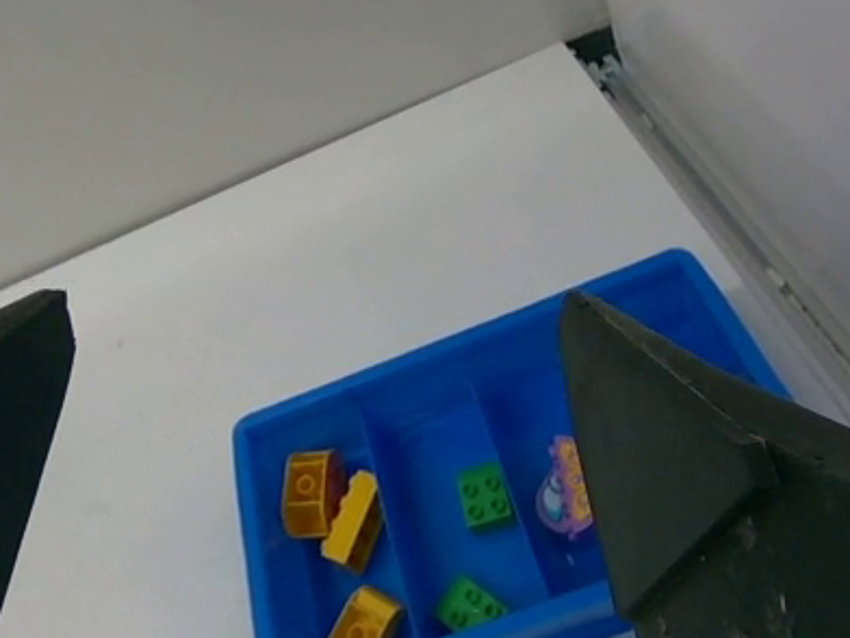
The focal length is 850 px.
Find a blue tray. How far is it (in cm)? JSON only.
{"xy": [478, 396], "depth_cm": 62.6}
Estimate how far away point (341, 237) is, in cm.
81.4
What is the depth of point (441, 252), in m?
0.76
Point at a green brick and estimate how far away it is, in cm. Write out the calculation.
Position in the image: (486, 504)
Endpoints: (477, 466), (492, 525)
Size in the image = sqrt((492 - 477)^2 + (525 - 466)^2) = 61 px
Physical size: about 4.1 cm
Depth = focal length * physical size / size in the image = 850 * 4.1 / 61 = 57.1 cm
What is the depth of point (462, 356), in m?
0.60
